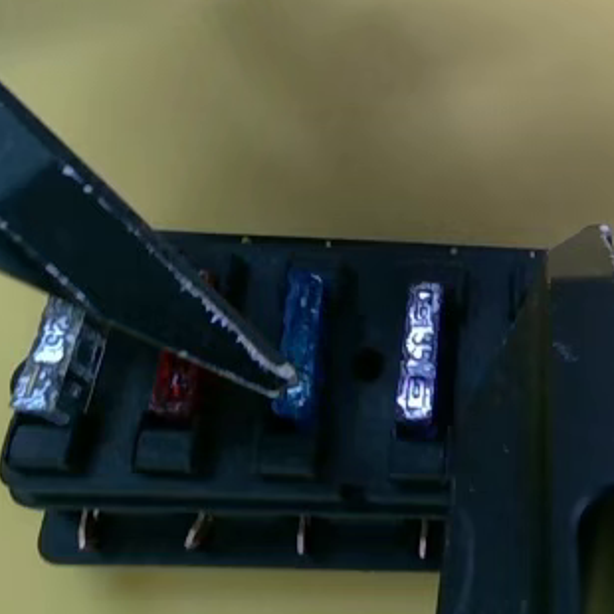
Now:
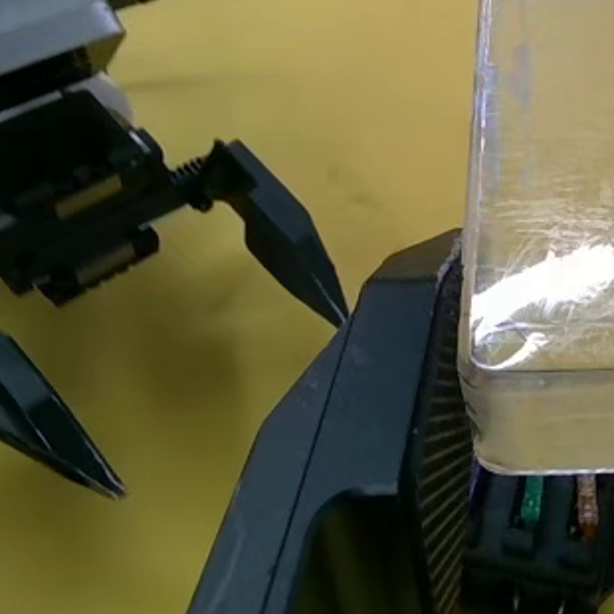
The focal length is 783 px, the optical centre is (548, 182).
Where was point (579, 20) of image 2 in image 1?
out of view
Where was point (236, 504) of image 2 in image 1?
on the gripper
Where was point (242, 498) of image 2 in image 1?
on the gripper
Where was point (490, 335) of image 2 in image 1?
moved
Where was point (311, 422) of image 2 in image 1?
on the gripper
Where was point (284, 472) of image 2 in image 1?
on the gripper
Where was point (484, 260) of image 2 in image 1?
moved
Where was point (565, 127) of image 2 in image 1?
out of view
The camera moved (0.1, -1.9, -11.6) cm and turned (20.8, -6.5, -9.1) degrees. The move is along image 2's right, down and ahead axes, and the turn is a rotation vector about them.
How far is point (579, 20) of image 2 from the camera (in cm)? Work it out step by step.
Match in image 1: out of view, so can't triangulate
Depth ≈ 11.3 cm
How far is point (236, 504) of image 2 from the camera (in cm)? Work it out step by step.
Match in image 1: it moves with the camera, so can't triangulate
Depth ≈ 5.8 cm
